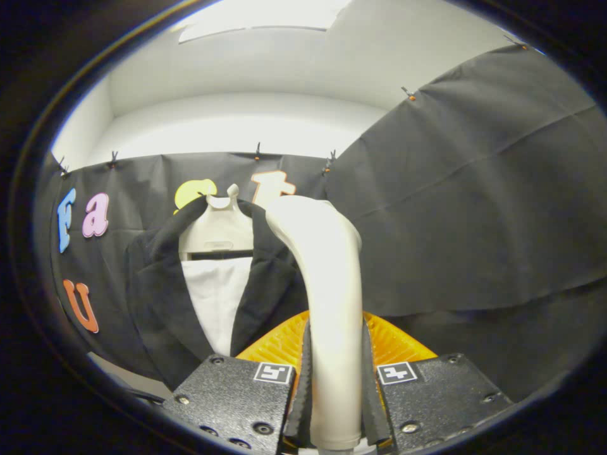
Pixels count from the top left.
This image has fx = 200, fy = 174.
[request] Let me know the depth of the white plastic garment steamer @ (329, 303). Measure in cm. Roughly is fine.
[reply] 11 centimeters or so.
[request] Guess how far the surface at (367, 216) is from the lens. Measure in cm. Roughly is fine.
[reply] Roughly 68 centimeters from the viewpoint.
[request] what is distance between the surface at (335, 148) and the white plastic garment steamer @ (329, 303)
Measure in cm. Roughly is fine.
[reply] Approximately 124 centimeters.
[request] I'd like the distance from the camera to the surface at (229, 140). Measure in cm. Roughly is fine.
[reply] The camera is 96 centimeters from the surface at (229, 140).
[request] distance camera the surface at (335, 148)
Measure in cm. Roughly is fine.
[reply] That's 117 centimeters.
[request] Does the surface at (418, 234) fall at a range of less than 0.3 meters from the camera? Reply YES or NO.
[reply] NO.
